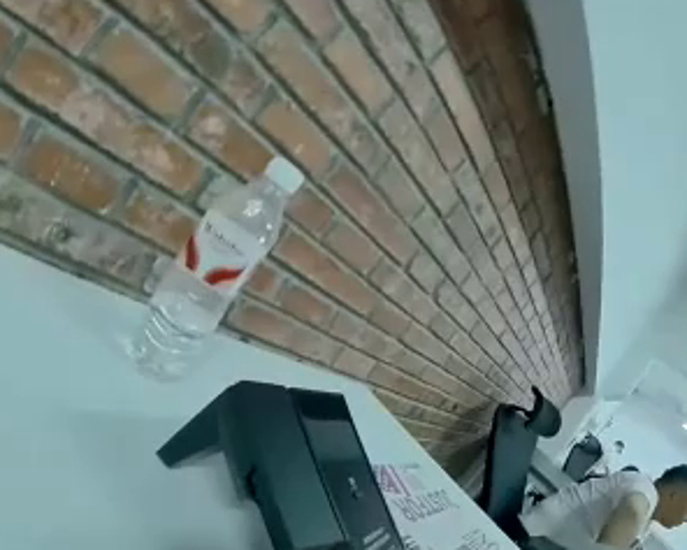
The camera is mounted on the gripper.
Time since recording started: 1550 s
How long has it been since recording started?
1550 s

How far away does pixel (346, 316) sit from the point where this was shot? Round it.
64 cm

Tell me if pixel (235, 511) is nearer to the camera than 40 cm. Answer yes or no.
Yes

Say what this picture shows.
A tilted view of a pale tabletop with a clear bottle and a black device on it, next to a brick wall.

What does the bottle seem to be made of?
Clear plastic

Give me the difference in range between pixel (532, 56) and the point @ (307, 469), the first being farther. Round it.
37 cm

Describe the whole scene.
The view is tilted, with a brick wall running along a pale table. A clear bottle with a white cap and a black device are on the table, and there is printed lettering near the device. In the background there is a black chair and a person in a white top.

